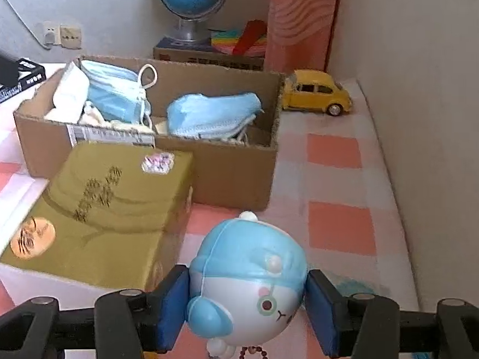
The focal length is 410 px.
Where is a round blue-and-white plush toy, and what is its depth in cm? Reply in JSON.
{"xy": [248, 286], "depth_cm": 12.2}
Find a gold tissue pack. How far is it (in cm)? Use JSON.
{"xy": [104, 211], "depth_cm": 23.5}
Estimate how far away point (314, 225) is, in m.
0.327
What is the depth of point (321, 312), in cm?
11.2
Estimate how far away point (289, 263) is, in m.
0.130
